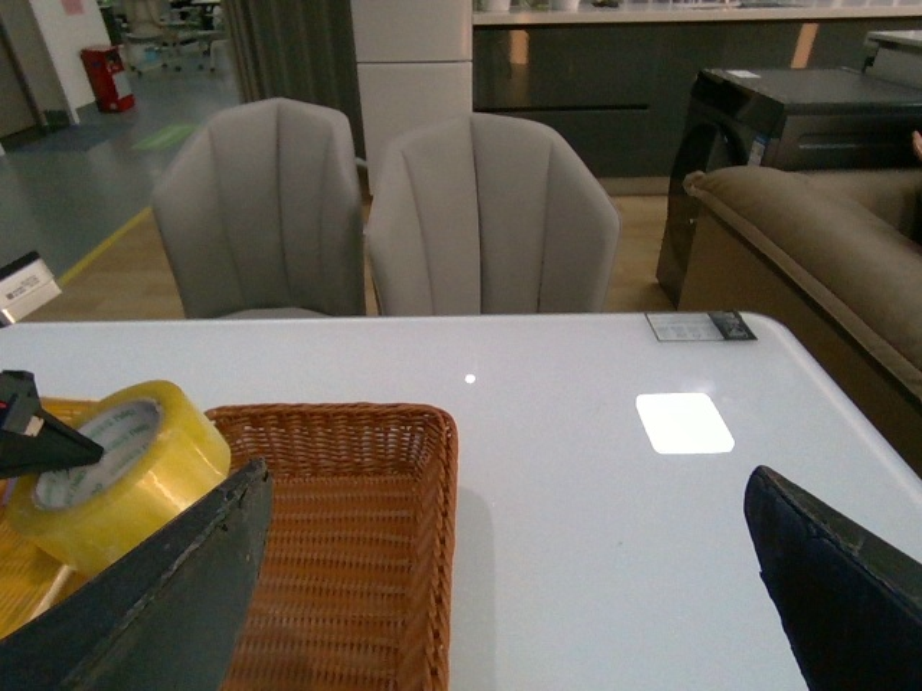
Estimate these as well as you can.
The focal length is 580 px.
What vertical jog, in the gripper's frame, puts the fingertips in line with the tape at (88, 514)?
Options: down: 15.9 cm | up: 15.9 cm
down: 15.9 cm

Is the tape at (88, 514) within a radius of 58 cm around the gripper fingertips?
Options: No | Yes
Yes

